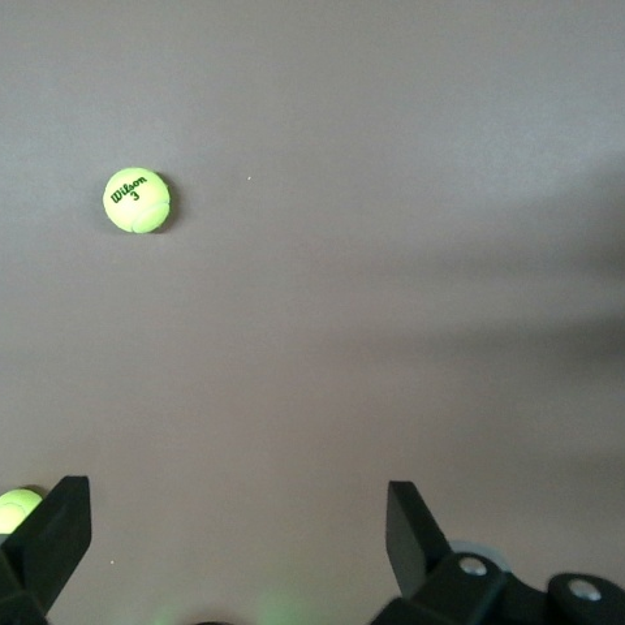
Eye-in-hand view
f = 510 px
### Looking at the yellow-green ball seen at column 134, row 198, how wide is it?
A. 6.8 cm
B. 14.7 cm
A.

